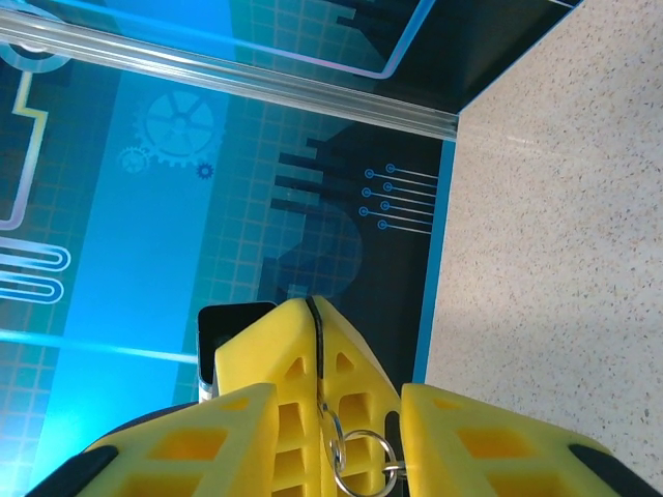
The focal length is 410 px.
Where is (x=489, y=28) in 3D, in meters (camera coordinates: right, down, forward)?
(0.207, -0.296, 0.530)

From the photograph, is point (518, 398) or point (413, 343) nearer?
point (518, 398)

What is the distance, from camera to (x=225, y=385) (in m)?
0.11

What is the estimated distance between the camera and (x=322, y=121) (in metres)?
0.76

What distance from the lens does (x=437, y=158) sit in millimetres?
787

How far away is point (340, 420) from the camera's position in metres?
0.11

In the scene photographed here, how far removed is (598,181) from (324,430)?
37.4cm

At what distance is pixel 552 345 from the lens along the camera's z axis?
38.9cm

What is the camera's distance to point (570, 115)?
422 mm

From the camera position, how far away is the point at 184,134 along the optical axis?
718mm

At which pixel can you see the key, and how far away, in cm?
(394,469), 11.4 cm

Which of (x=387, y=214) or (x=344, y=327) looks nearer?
(x=344, y=327)

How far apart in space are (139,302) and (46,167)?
278mm

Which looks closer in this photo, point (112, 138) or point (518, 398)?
point (518, 398)

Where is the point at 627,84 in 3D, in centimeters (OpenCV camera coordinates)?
(26.0, -14.9, 35.5)

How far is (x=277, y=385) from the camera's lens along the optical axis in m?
0.10

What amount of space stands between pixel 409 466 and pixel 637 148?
366 mm

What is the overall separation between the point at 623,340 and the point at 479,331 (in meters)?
0.22
